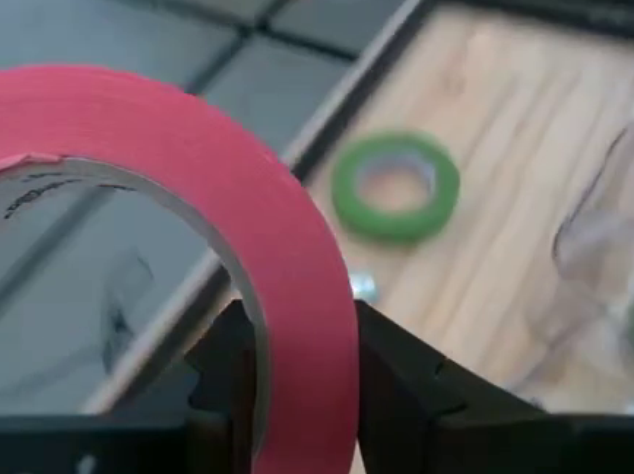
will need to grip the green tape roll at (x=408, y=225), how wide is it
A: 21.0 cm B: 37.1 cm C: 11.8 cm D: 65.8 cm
C: 11.8 cm
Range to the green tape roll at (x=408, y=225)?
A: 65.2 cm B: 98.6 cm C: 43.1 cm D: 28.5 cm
C: 43.1 cm
